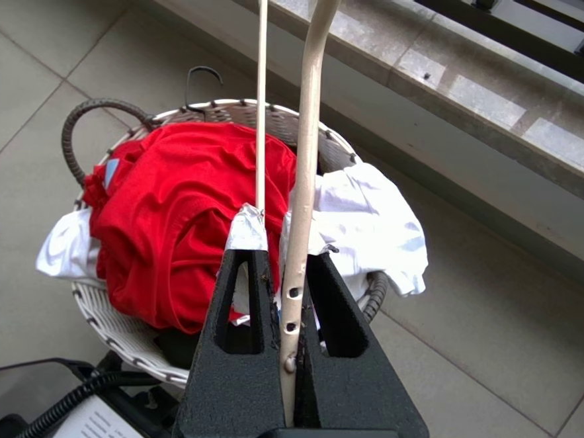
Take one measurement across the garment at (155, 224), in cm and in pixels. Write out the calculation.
Real span ≈ 21.6 cm
Edges: (120, 310), (197, 122)
Span in pixels = √((197 - 120)² + (310 - 122)²) = 203 px
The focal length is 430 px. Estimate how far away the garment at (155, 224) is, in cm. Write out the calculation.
Distance from the camera = focal length × real span / span in pixels = 430 × 21.6 / 203 = 45.8 cm
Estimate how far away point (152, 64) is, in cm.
96.7
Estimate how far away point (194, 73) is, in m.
0.94
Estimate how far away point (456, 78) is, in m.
0.55
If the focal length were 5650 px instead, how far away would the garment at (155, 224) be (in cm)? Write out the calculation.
Distance from the camera = focal length × real span / span in pixels = 5650 × 21.6 / 203 = 601.2 cm
